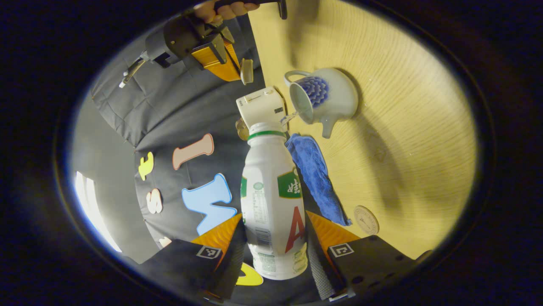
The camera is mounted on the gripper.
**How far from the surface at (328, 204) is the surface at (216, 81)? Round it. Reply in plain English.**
approx 105 cm

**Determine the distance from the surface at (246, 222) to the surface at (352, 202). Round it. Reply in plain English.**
Straight line: 28 cm.

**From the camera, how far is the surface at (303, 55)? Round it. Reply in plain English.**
The surface at (303, 55) sits about 17 cm away.

